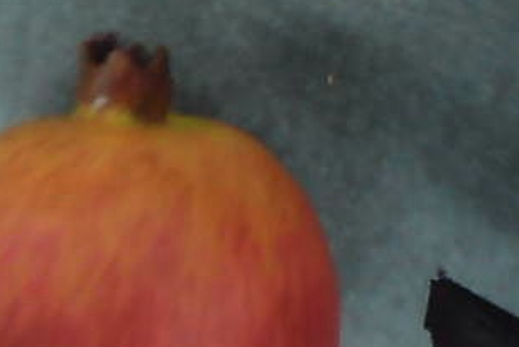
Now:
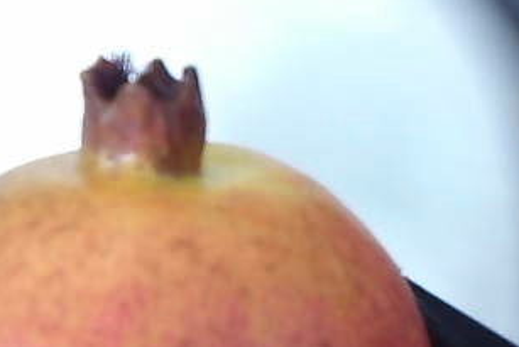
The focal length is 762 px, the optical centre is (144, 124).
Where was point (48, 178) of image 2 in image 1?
moved
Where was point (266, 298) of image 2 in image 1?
moved
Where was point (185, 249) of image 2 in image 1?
moved
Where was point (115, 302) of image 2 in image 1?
moved
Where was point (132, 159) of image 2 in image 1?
moved
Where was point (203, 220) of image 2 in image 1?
moved
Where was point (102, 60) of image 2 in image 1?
moved
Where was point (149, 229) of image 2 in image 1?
moved
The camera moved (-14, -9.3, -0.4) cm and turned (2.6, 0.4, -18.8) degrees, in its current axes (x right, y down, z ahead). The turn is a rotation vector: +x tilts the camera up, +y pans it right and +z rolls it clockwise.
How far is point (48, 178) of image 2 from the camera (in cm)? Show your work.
Same point in image 1: it moved, so can't triangulate
Depth by eye ≈ 9.2 cm
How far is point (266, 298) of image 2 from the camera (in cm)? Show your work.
Same point in image 1: it moved, so can't triangulate
Depth by eye ≈ 7.9 cm
